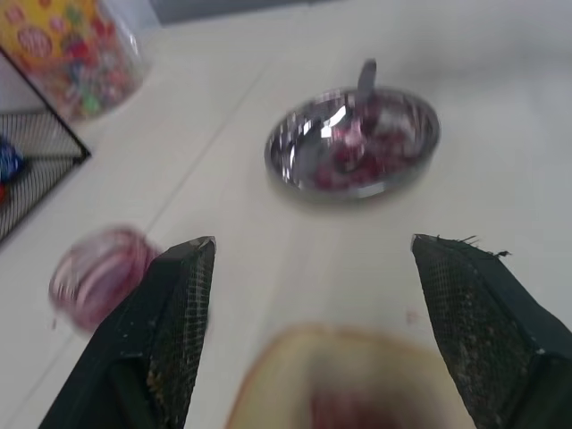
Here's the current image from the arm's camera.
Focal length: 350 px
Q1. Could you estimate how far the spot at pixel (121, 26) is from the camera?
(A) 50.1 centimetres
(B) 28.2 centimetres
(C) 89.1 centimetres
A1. A

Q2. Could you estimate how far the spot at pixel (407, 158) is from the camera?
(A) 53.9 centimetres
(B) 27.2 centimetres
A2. B

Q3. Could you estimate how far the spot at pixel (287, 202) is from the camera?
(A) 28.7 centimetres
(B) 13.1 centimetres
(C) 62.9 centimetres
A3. A

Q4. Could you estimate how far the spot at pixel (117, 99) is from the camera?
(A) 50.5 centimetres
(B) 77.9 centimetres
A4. A

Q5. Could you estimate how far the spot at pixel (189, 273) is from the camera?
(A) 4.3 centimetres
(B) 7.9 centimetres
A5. B

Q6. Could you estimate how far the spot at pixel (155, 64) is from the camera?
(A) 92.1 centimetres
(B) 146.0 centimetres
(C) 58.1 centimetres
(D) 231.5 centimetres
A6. C

